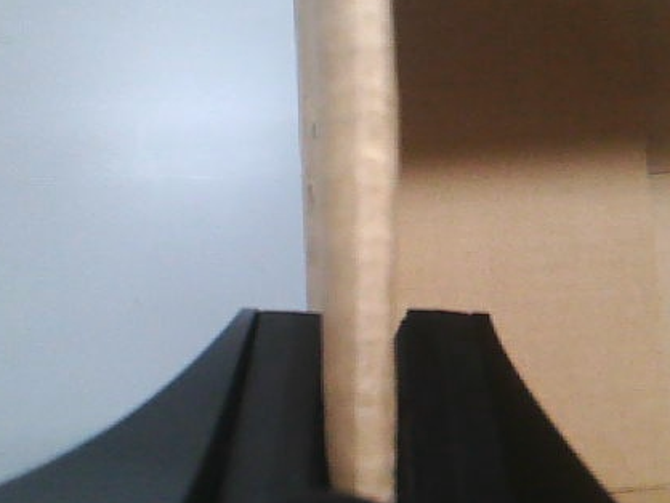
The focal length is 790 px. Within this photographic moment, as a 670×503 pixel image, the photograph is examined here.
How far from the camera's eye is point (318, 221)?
9.2 centimetres

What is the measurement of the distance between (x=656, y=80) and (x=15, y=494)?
1.065 feet

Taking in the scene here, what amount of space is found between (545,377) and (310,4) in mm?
262

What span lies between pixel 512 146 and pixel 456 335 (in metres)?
0.23

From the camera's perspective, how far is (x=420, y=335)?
104mm

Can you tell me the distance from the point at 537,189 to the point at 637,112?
0.185 feet

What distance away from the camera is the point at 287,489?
8.0 centimetres

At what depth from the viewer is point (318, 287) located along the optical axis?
0.10m

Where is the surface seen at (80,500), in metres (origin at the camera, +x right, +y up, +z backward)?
(-0.021, -0.021, -0.068)

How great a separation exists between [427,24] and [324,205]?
249 millimetres

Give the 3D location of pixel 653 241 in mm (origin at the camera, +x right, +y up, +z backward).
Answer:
(134, 5, -335)

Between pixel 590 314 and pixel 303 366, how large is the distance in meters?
0.25

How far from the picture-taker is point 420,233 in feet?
1.04

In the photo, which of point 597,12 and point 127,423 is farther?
point 597,12

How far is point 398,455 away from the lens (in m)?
0.09

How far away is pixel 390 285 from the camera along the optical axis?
0.296 feet

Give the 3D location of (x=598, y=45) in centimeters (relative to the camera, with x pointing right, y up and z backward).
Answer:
(11.1, 8.7, -32.9)

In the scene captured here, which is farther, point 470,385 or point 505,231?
point 505,231

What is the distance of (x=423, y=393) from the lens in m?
0.09

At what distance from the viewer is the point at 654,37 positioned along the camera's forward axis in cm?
33.2
